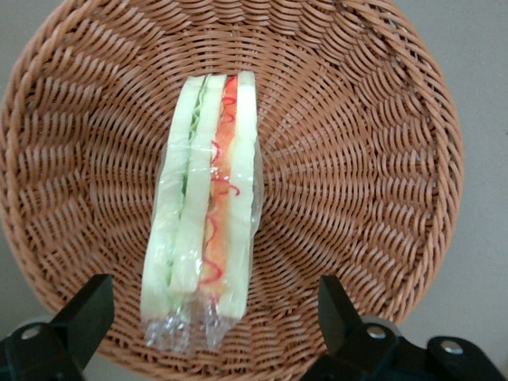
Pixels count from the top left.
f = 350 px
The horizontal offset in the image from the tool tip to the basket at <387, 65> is 10 cm right.
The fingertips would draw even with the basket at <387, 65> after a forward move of 8 cm.
